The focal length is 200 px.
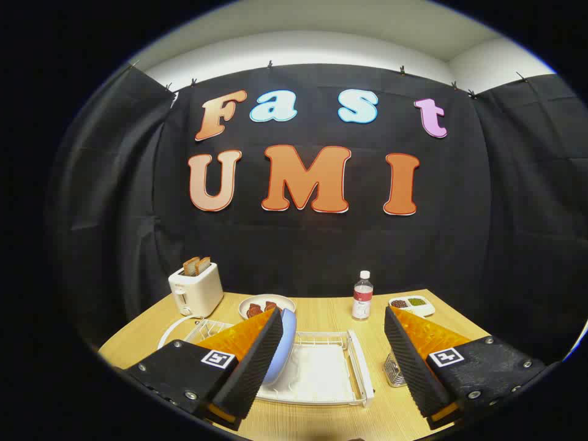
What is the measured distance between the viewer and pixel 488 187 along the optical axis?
62.0 cm

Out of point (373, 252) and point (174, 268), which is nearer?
point (373, 252)

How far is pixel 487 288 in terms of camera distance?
1.889ft

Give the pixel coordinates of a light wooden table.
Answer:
(327, 422)

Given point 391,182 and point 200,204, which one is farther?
point 200,204

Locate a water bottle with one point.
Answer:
[362,296]

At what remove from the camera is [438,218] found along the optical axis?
2.314 feet

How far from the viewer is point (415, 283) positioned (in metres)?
0.739

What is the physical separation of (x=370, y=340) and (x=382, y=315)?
5.97 inches

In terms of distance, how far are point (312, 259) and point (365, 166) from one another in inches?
19.08

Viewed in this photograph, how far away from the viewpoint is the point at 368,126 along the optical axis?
71.9 cm

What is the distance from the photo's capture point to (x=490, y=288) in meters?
0.560

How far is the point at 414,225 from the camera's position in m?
0.728

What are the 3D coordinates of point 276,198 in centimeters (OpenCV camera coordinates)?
(-7.2, -10.0, 80.2)

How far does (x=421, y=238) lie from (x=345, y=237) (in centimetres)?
33.7

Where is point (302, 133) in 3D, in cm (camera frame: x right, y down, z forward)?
(1.9, -41.0, 76.0)

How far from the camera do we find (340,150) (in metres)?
0.745

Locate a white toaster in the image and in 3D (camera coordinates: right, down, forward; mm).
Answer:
(196, 291), at (-303, 232, 516)

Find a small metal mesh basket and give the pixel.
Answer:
[394, 371]

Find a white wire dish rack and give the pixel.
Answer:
(327, 371)

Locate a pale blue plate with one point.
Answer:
[282,349]

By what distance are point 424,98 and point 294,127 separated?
68.1cm
